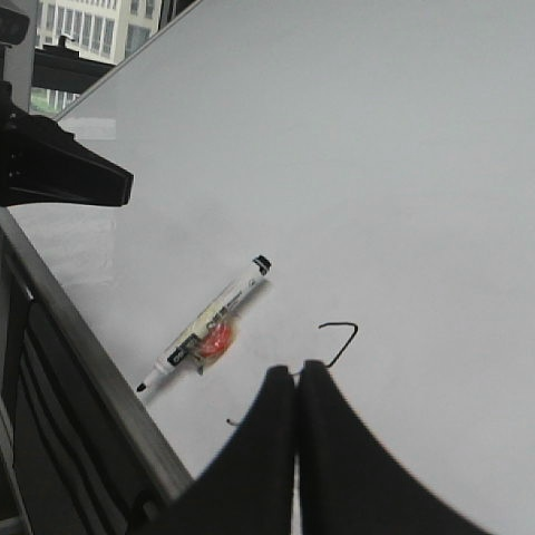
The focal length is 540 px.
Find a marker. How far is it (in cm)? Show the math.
Pixel: (241, 287)
Opposite edges: (137, 392), (267, 260)
Span in pixels = sqrt((267 - 137)**2 + (392 - 260)**2) = 185 px
Actual span ~ 13.7 cm
Distance from the camera = focal length * actual span / span in pixels = 540 * 13.7 / 185 = 40.0 cm
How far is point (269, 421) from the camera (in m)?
0.087
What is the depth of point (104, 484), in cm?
49.6
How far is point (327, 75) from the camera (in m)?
0.590
